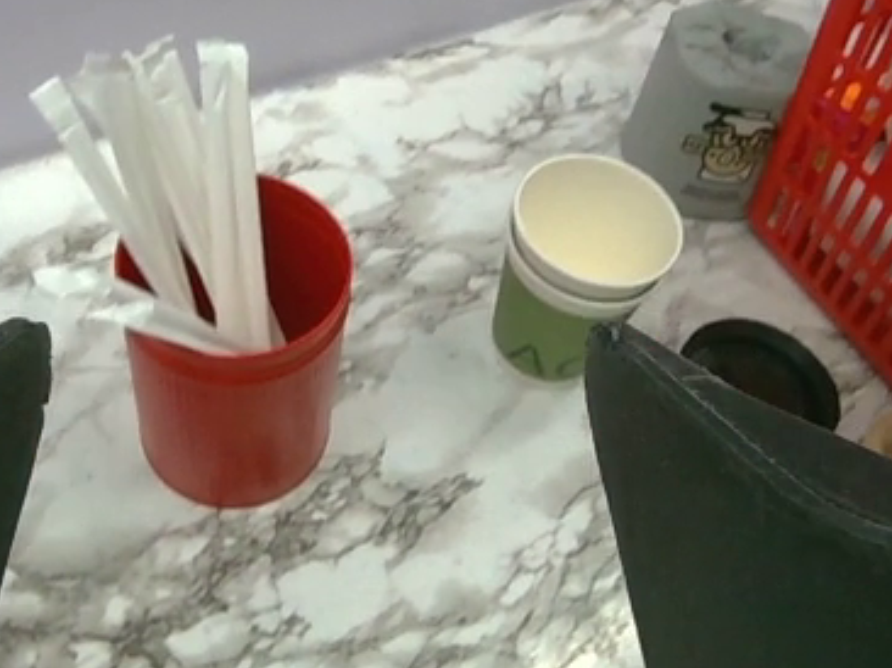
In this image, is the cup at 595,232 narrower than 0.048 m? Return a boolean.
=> false
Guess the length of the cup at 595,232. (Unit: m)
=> It's about 0.131 m long.
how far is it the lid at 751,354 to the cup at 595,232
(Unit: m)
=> It comes to 0.149 m.
